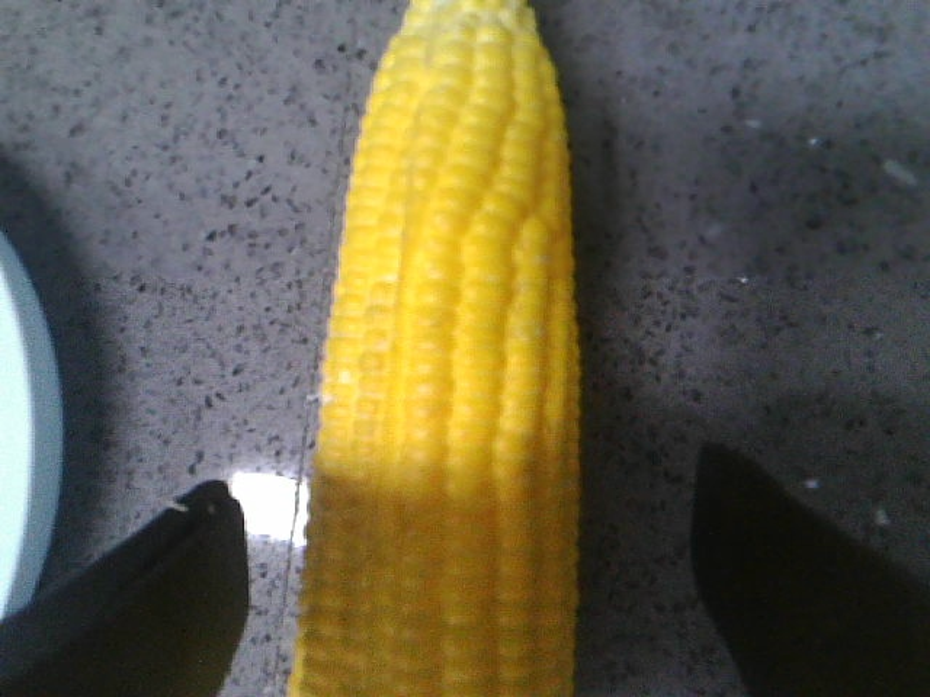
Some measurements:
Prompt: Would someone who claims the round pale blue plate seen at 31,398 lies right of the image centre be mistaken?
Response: yes

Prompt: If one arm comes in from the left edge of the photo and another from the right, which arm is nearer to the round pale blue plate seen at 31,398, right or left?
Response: left

